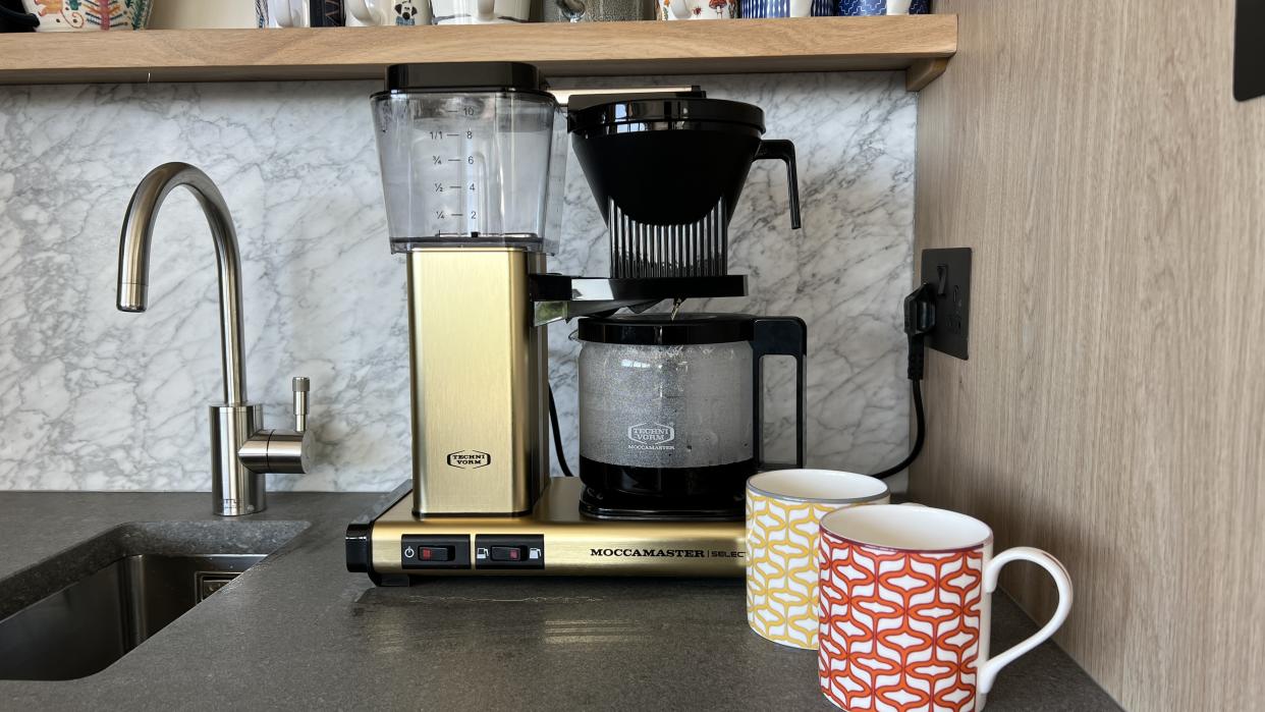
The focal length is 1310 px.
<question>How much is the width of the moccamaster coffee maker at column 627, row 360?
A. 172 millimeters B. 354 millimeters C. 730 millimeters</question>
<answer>B.</answer>
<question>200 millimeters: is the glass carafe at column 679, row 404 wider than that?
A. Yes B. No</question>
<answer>B.</answer>
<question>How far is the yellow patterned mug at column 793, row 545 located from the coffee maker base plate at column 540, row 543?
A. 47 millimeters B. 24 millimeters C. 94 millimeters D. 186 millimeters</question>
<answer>D.</answer>
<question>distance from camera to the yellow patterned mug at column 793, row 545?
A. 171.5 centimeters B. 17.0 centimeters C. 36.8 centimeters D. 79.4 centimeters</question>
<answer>D.</answer>
